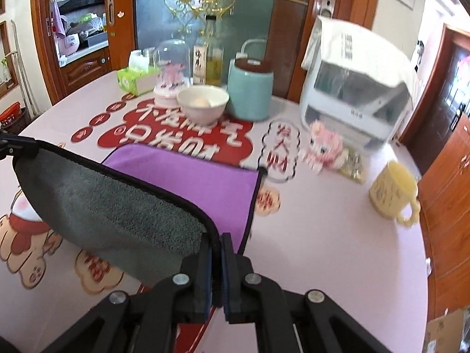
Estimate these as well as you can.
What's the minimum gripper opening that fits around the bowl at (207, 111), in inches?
3.8

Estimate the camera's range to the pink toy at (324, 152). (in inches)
13.6

